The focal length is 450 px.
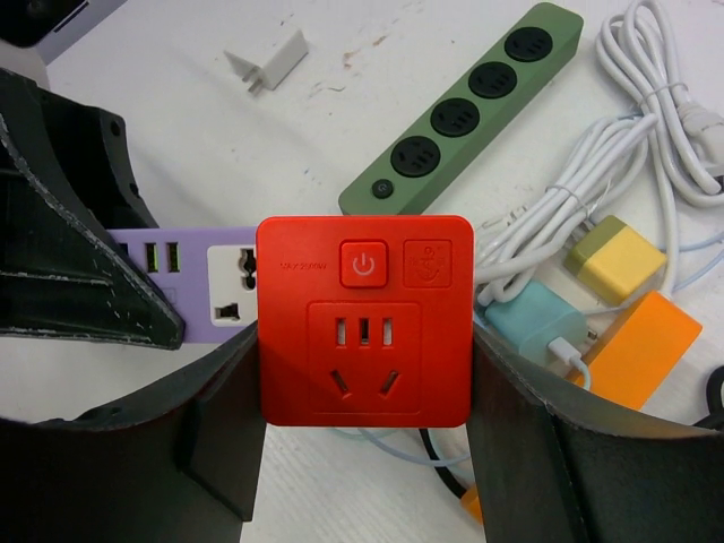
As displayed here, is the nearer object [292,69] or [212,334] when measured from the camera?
[212,334]

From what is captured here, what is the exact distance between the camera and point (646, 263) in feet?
0.888

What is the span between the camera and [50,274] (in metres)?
0.174

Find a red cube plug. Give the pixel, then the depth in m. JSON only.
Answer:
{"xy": [364, 322], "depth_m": 0.119}

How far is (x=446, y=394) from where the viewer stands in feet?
0.389

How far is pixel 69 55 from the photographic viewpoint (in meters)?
0.497

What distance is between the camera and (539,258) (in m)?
0.275

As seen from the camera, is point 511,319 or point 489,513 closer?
point 489,513

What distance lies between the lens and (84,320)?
0.178 meters

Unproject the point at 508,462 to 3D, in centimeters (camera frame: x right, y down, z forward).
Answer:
(2.8, 3.8, 9.1)

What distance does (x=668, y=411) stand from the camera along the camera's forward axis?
0.859 feet

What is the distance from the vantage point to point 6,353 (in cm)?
36.1

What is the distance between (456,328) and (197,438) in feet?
0.221

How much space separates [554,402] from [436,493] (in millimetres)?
216

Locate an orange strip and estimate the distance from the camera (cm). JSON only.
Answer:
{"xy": [645, 345], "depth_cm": 23.0}

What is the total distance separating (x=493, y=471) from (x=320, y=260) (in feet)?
0.217

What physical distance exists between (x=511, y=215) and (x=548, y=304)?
0.087m

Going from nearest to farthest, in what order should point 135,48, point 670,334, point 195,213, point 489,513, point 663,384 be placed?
point 489,513 → point 670,334 → point 663,384 → point 195,213 → point 135,48

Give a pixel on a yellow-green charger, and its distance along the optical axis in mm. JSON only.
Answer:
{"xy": [613, 260], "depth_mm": 275}

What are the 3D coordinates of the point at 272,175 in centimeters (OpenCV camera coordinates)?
(-8.5, -8.8, 38.0)

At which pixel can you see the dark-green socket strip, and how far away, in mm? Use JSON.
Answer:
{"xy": [475, 108], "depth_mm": 332}
